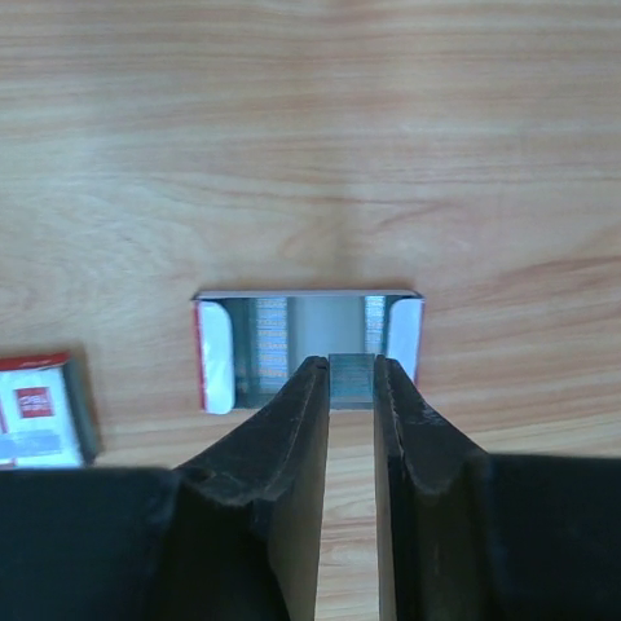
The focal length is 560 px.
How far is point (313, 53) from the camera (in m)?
0.154
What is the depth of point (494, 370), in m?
0.191
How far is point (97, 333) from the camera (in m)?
0.175
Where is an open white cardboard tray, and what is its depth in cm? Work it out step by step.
Position in the image: (215, 356)
Opposite edges: (200, 352), (419, 349)
Size in pixels = sqrt((419 - 200)^2 + (352 - 349)^2) = 219 px
Actual size ≈ 6.7 cm
Distance from the camera = focal length * actual size / size in pixels = 560 * 6.7 / 219 = 17.1 cm
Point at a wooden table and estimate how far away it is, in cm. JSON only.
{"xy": [582, 155], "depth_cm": 16.9}
